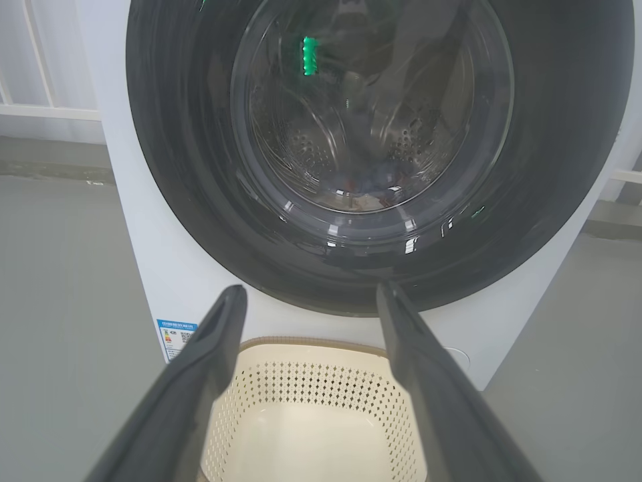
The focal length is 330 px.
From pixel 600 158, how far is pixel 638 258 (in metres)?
1.079

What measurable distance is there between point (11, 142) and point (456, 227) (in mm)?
1552

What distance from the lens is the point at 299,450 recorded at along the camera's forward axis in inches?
19.23

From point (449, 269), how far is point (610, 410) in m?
0.492

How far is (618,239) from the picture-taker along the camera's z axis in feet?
3.699

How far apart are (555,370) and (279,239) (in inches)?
24.45

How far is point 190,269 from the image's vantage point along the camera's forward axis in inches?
17.80

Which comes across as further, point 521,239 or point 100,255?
point 100,255

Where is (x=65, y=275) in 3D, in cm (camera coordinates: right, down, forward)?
(-57.8, 7.9, 72.5)

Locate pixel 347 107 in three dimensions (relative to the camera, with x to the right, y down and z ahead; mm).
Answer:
(30, -153, 368)

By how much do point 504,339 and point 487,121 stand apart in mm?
339

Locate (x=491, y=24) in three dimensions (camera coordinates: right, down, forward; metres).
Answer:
(0.154, -0.195, 0.282)

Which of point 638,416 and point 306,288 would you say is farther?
point 638,416

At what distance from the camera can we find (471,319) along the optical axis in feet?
1.572

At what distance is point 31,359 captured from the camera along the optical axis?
55.3 centimetres

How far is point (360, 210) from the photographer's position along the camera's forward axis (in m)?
0.418

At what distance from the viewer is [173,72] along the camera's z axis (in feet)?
0.982

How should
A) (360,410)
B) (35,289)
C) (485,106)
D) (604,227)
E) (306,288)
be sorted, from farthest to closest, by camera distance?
(604,227) → (35,289) → (360,410) → (306,288) → (485,106)

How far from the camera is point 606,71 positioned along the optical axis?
0.881ft

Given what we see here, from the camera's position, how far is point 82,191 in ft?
3.423

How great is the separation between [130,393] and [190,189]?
0.384 meters

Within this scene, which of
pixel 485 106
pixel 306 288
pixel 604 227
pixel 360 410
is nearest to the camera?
pixel 485 106
